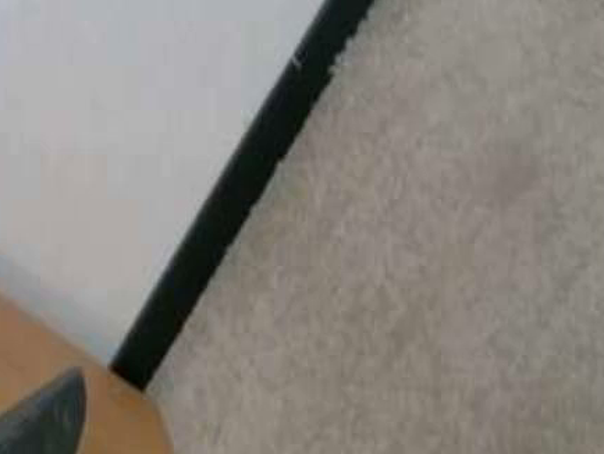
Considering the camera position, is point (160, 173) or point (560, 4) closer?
point (560, 4)

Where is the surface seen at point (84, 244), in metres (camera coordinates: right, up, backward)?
(-0.252, -0.016, -0.791)

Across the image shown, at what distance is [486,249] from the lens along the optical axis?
0.576m

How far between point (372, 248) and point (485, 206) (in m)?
0.121

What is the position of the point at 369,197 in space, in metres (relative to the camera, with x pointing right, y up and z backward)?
(0.070, 0.023, -0.711)

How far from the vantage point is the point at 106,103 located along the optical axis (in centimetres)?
76.5

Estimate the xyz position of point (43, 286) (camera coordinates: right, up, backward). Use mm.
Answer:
(-295, -51, -777)

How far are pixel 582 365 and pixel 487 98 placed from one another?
24.9 centimetres

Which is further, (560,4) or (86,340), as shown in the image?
(86,340)

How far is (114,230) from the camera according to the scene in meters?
0.804

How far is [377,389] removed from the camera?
1.914 feet

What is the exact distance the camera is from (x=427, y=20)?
0.775 m

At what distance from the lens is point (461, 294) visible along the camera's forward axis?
1.875 feet

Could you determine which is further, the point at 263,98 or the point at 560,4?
the point at 263,98

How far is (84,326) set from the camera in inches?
31.95

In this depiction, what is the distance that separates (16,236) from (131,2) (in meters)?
0.230

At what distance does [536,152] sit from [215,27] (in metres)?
0.391

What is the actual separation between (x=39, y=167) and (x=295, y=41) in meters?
0.322

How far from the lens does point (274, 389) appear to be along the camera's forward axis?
67.6 centimetres

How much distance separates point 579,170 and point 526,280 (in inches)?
3.20

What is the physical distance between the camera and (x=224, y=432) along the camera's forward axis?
0.697 metres
